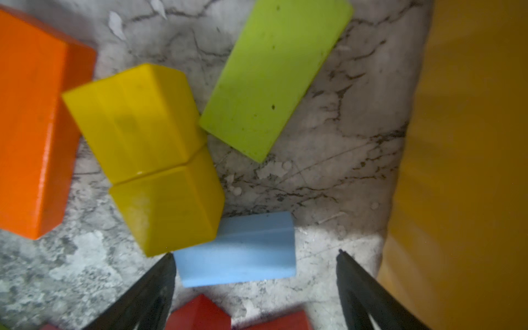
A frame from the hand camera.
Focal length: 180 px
[request] Along whichever side is longest, how long is the blue brick? (Unit: millimeters)
[reply] 61
